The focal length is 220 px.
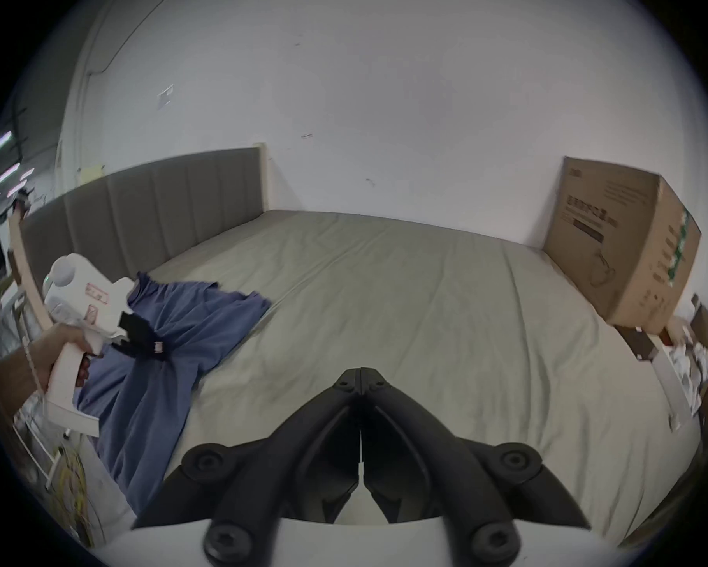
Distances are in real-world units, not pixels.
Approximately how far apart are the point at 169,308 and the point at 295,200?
85.8cm

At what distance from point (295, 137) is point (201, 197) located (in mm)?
542

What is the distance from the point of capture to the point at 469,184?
2.703ft

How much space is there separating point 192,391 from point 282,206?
3.469 ft

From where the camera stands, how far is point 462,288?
496mm

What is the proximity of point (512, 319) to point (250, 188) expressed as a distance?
1.15 m

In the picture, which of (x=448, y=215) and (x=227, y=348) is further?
(x=448, y=215)

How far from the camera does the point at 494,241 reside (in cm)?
83.3

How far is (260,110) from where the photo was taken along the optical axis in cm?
86.6

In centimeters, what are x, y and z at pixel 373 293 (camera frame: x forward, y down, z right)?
(47.2, 2.1, 4.2)

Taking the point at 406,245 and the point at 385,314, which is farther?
the point at 406,245

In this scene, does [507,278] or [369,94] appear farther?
[369,94]

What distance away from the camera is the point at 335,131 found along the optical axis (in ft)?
2.82

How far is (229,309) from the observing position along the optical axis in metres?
0.39

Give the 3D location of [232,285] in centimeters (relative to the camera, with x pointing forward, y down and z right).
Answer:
(47.7, 0.6, -28.9)

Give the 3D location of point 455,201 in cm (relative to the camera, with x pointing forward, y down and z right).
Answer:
(87.9, -36.8, 45.4)

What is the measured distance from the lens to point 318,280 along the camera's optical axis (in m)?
0.51

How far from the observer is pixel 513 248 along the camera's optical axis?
77.5 centimetres

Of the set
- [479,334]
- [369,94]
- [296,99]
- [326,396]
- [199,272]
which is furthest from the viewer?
[296,99]

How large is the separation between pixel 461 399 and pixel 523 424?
0.11m

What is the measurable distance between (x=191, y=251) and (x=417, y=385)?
2.685 feet

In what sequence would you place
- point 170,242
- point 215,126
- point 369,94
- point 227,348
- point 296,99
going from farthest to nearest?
point 215,126
point 296,99
point 369,94
point 170,242
point 227,348

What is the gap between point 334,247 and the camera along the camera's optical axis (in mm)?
668
